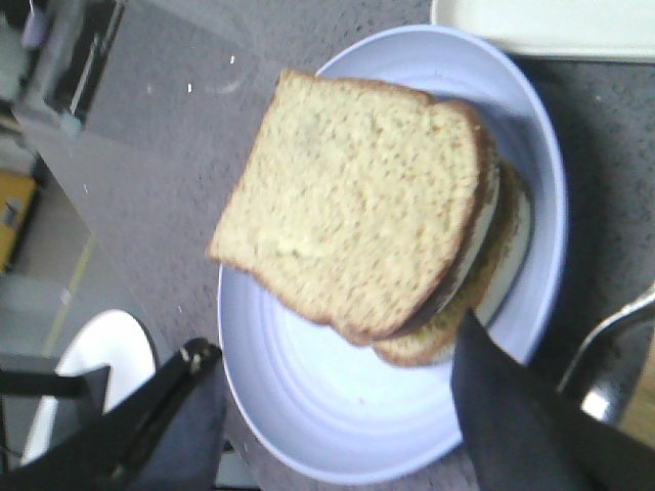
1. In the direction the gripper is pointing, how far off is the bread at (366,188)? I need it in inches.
3.9
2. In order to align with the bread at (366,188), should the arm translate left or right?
right
